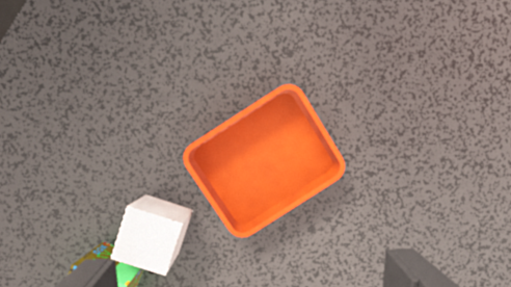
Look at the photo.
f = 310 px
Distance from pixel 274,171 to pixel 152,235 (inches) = 5.7
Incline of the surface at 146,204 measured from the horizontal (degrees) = 90
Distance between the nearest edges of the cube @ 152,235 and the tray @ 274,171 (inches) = 1.2
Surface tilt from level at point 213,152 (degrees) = 0
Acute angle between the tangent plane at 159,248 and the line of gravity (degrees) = 90
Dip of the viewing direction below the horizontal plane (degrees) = 88
